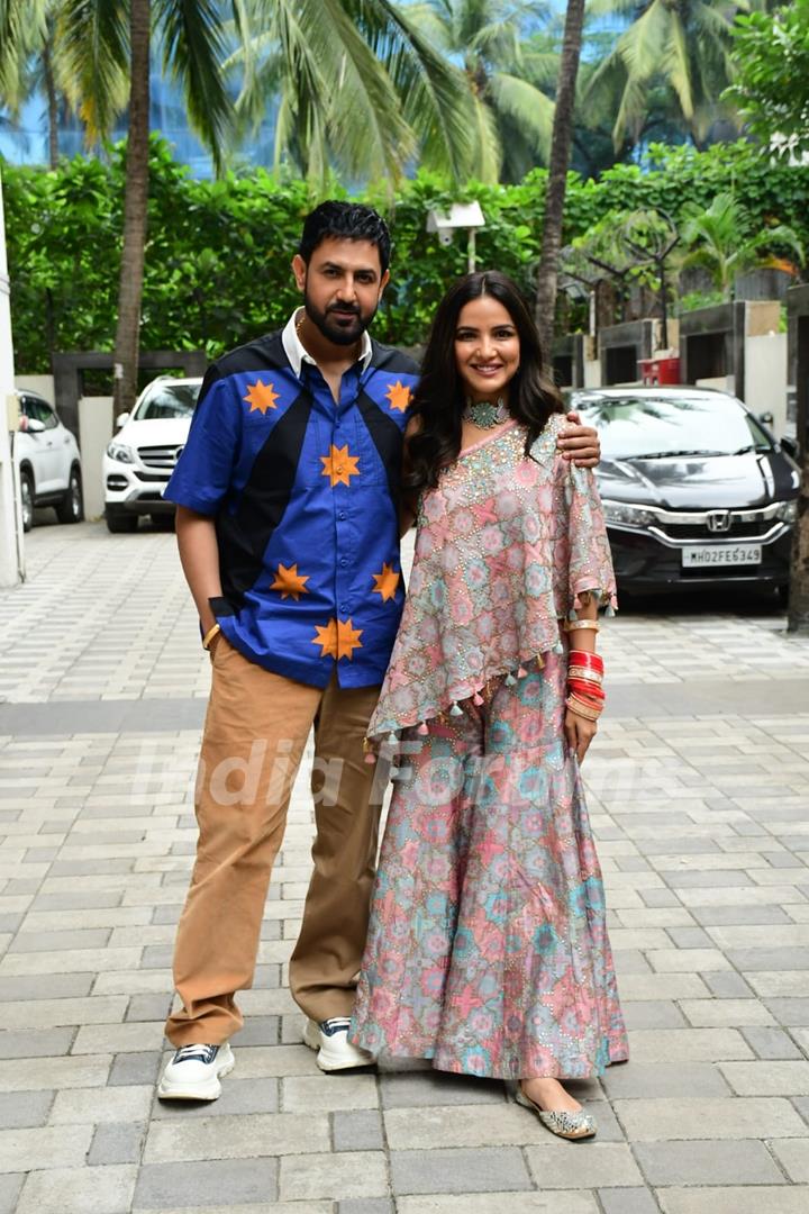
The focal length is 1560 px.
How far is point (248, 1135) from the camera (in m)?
3.209
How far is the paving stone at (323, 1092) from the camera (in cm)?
342.2
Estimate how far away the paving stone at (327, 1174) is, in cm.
303.3
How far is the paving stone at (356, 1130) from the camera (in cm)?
322.9
